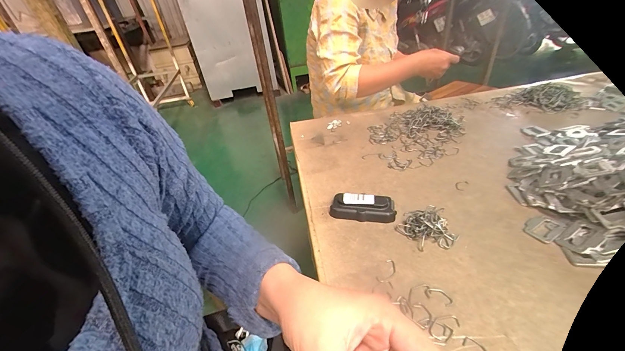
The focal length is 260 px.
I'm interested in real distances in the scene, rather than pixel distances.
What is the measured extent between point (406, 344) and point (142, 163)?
208 millimetres

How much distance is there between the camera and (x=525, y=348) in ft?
0.917

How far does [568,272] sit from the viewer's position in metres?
0.342

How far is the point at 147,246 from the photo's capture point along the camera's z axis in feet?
0.512

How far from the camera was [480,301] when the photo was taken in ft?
1.058

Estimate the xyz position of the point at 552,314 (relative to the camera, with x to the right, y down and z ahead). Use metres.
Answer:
(0.277, 0.161, 0.303)

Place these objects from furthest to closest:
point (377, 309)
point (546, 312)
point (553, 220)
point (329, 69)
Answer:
point (329, 69)
point (553, 220)
point (546, 312)
point (377, 309)

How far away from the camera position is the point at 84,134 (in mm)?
153

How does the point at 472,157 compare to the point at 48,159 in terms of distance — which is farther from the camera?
the point at 472,157

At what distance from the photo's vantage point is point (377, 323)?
0.551 feet

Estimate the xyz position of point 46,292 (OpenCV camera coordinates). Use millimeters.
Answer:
(-121, 53, 119)

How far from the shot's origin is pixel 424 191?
0.495 metres

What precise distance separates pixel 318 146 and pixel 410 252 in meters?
0.353

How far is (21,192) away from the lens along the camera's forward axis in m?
0.122

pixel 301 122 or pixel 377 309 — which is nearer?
pixel 377 309

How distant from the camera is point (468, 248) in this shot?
38.9 cm

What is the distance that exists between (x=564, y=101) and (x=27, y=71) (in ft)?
3.394

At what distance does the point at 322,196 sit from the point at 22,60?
42.2 centimetres

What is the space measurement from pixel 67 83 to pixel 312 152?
1.667 feet

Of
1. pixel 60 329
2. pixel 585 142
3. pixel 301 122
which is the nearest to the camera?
pixel 60 329

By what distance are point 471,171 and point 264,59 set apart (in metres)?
0.894

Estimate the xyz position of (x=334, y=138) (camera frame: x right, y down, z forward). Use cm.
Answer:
(5.8, -9.8, 69.2)

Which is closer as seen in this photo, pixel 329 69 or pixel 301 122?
pixel 329 69
